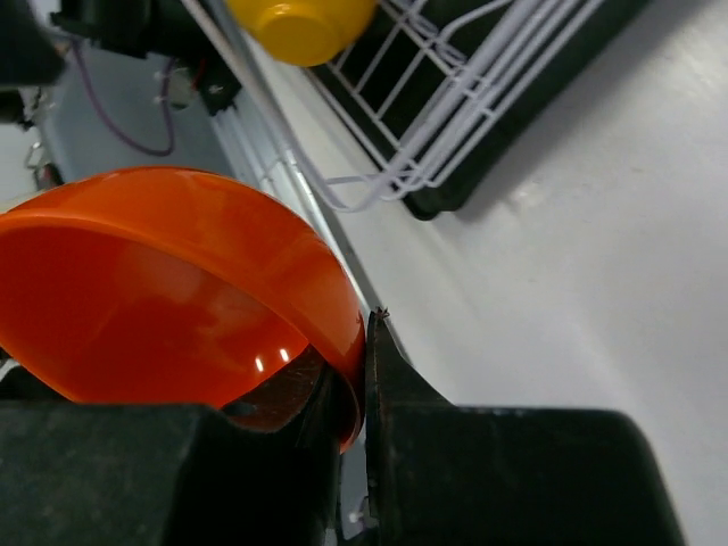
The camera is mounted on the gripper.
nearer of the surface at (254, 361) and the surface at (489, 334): surface at (254, 361)
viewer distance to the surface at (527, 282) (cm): 34
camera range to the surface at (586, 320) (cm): 32
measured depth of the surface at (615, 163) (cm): 29
